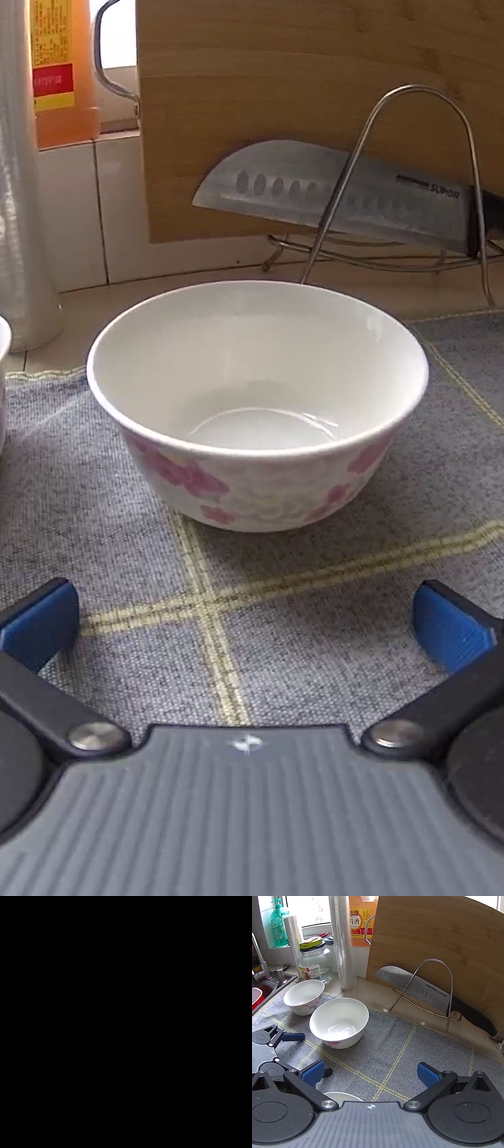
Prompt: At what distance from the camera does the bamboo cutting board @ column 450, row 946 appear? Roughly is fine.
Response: Roughly 23 cm.

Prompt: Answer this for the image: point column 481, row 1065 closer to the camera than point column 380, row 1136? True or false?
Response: False.

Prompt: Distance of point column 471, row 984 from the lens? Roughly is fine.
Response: Roughly 24 cm.

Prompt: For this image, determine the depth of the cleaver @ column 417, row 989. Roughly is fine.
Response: Roughly 29 cm.

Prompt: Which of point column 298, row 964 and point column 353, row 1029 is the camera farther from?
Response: Point column 298, row 964.

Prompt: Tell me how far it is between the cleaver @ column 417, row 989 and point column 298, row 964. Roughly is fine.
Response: Roughly 35 cm.

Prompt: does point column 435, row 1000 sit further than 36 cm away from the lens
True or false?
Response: False.

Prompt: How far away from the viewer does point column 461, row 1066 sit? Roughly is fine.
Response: Roughly 24 cm.

